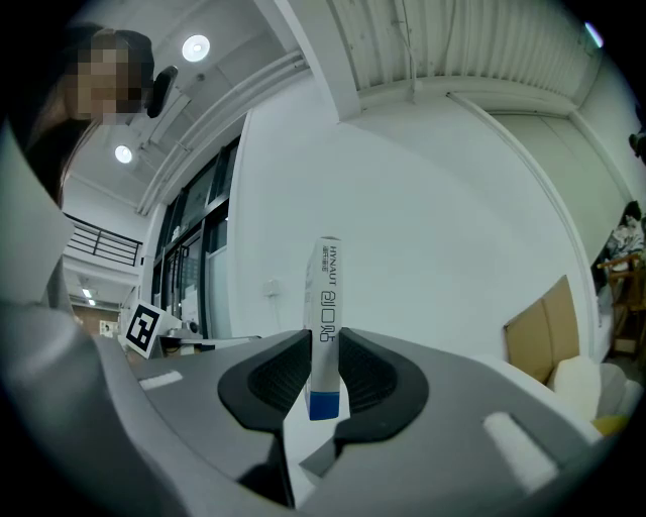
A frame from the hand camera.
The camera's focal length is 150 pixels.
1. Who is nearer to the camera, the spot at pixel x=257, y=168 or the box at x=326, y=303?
box at x=326, y=303
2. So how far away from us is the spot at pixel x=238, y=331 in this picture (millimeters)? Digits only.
837
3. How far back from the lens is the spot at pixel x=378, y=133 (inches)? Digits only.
34.7
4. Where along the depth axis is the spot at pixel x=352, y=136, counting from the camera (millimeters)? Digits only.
946
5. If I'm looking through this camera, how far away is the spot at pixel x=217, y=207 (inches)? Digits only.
68.9
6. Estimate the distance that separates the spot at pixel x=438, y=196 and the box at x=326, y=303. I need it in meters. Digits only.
0.875
